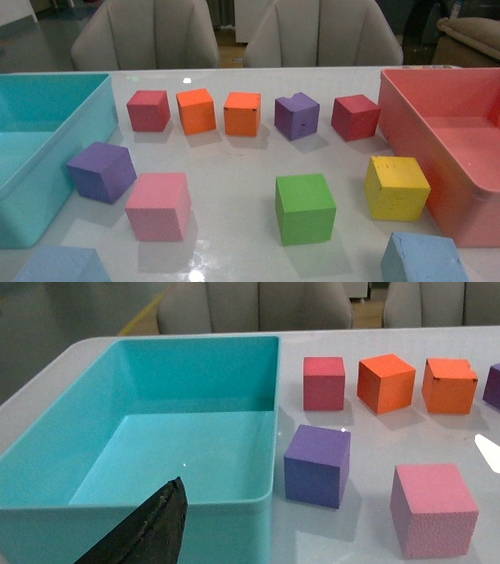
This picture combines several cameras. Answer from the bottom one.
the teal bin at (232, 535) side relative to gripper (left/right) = Left
